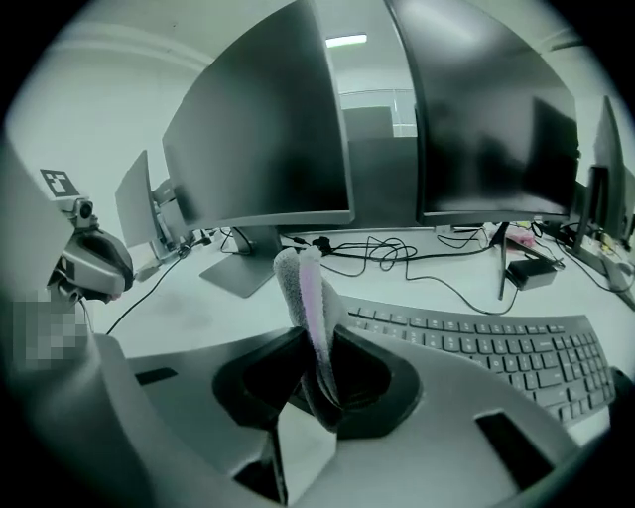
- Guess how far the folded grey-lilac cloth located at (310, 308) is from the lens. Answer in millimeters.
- 84 millimeters
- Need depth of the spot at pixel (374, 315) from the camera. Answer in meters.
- 0.153 meters
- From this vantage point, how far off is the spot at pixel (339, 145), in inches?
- 5.3 inches
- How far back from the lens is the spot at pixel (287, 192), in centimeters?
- 18.8 centimeters
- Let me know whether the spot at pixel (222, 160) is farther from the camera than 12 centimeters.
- yes
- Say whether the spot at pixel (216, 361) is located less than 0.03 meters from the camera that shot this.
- no
